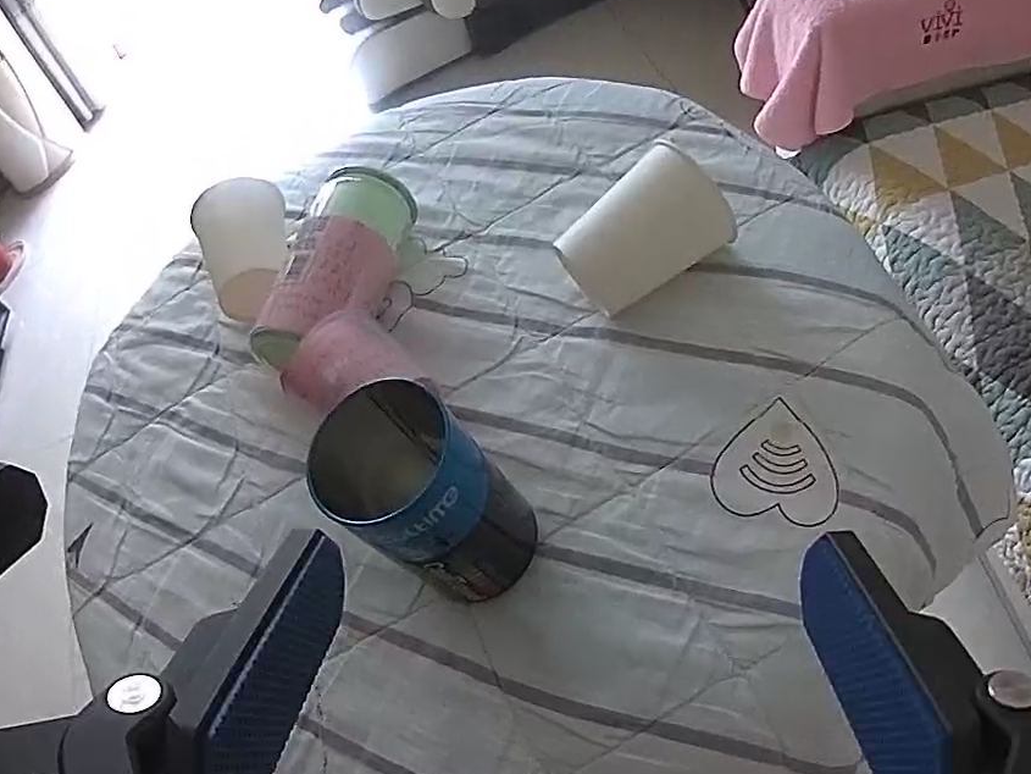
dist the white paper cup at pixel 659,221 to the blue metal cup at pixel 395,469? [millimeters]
The Euclidean distance from the white paper cup at pixel 659,221 to the blue metal cup at pixel 395,469 measures 195 millimeters.

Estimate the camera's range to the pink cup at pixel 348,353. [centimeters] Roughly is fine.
Looking through the camera, the pink cup at pixel 348,353 is about 39 centimeters away.

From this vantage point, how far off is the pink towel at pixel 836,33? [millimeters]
From where the picture was taken, the pink towel at pixel 836,33 is about 839 millimeters away.

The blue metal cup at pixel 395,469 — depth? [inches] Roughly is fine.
The blue metal cup at pixel 395,469 lies at roughly 12 inches from the camera.

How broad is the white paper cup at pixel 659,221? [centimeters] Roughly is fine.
The estimated width of the white paper cup at pixel 659,221 is 6 centimeters.

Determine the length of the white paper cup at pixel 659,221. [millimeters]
Taking its longest dimension, the white paper cup at pixel 659,221 measures about 92 millimeters.

